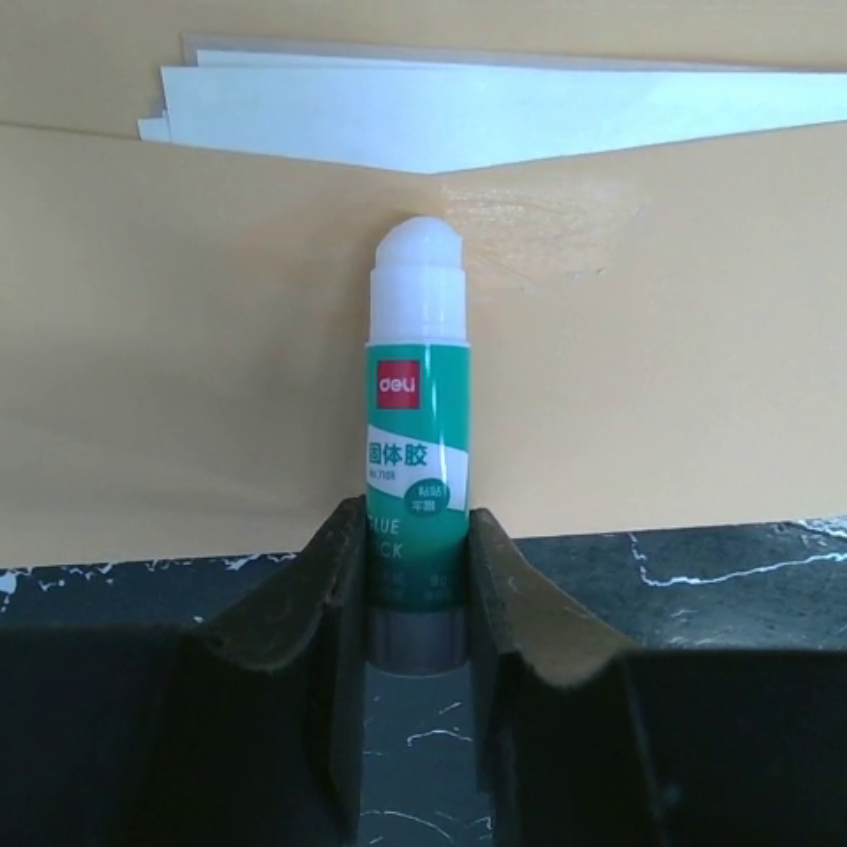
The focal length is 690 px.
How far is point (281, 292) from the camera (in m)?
0.135
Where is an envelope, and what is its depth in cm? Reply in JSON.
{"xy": [119, 325], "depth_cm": 13.4}
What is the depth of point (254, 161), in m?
0.126
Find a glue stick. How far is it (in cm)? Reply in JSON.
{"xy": [417, 336], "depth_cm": 12.0}
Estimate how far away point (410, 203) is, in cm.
13.1
